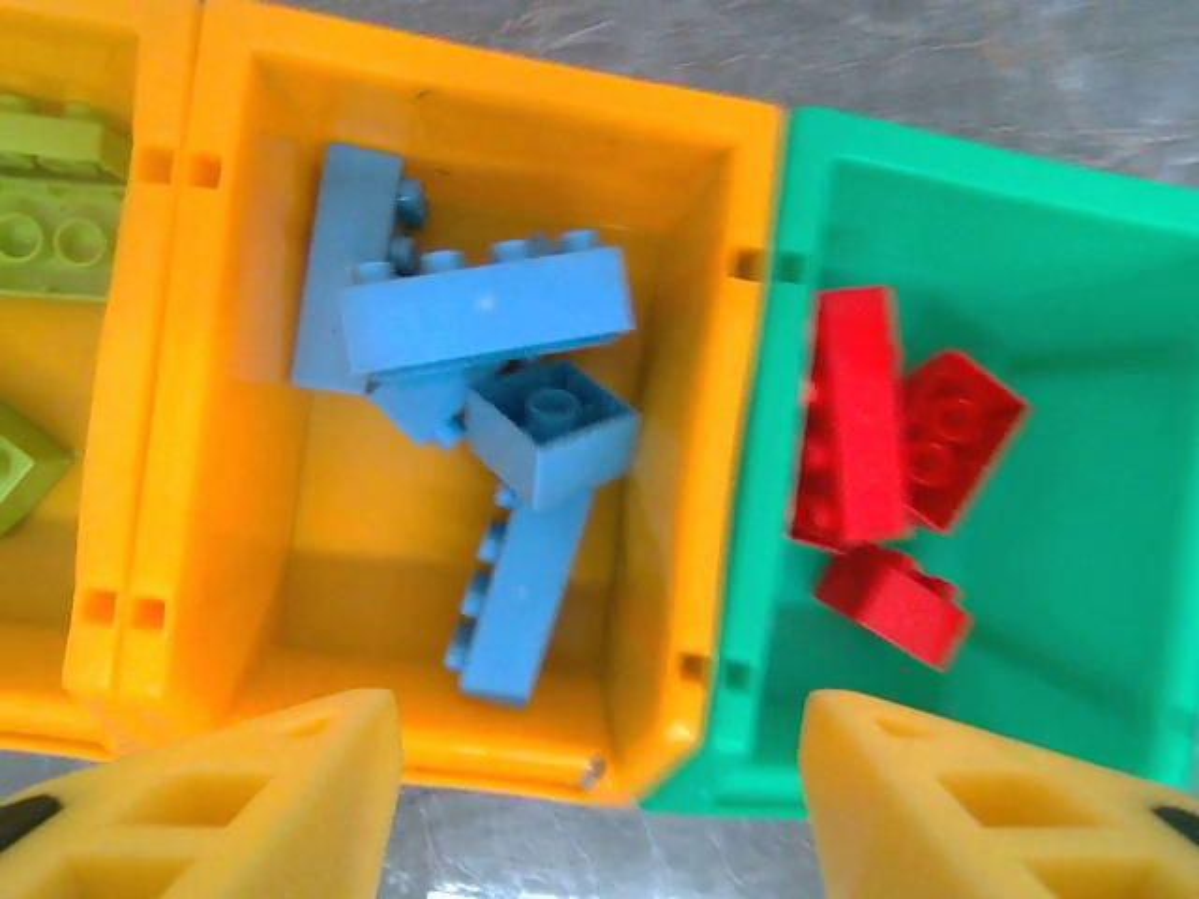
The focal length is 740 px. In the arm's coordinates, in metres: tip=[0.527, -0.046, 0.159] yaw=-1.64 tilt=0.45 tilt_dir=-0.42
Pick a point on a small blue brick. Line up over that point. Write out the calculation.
Small blue brick: at (559, 300)
Where the gripper would land: (539, 570)
Gap right in the picture ≈ 0.003 m
Gap up in the picture ≈ 0.067 m
Picture right, in the arm's axes = (cos(yaw), sin(yaw)) = (cos(-1.64), sin(-1.64)) = (-0.069, -0.998)
Picture up, in the arm's axes = (-sin(yaw), cos(yaw)) = (0.998, -0.069)
Move = gap right × picture right + gap up × picture up = 0.003 × (-0.069, -0.998) + 0.067 × (0.998, -0.069) = (0.067, -0.008) m
Goal = tip + move = (0.527, -0.046) + (0.067, -0.008) = (0.594, -0.054) m
Distance to move = √(0.067² + (-0.008)²) = 0.067 m
Lined up already (within 0.02 m)? 0.067 ≥ 0.02, so no
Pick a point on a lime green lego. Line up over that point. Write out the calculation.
Lime green lego: at (34, 463)
Where the gripper would land: (539, 570)
Gap right in the picture ≈ -0.135 m
Gap up in the picture ≈ 0.032 m
Picture right, in the arm's axes = (cos(yaw), sin(yaw)) = (cos(-1.64), sin(-1.64)) = (-0.069, -0.998)
Picture up, in the arm's axes = (-sin(yaw), cos(yaw)) = (0.998, -0.069)
Move = gap right × picture right + gap up × picture up = -0.135 × (-0.069, -0.998) + 0.032 × (0.998, -0.069) = (0.041, 0.133) m
Goal = tip + move = (0.527, -0.046) + (0.041, 0.133) = (0.568, 0.087) m
Distance to move = √(0.041² + 0.133²) = 0.139 m
Lined up already (within 0.02 m)? 0.139 ≥ 0.02, so no
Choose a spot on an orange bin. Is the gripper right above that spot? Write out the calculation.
Orange bin: at (306, 551)
Where the gripper would land: (539, 570)
Gap right in the picture ≈ -0.068 m
Gap up in the picture ≈ 0.003 m
Picture right, in the arm's axes = (cos(yaw), sin(yaw)) = (cos(-1.64), sin(-1.64)) = (-0.069, -0.998)
Picture up, in the arm's axes = (-sin(yaw), cos(yaw)) = (0.998, -0.069)
Move = gap right × picture right + gap up × picture up = -0.068 × (-0.069, -0.998) + 0.003 × (0.998, -0.069) = (0.008, 0.068) m
Goal = tip + move = (0.527, -0.046) + (0.008, 0.068) = (0.535, 0.022) m
Distance to move = √(0.008² + 0.068²) = 0.068 m
Lined up (within 0.02 m)? 0.068 ≥ 0.02, so no
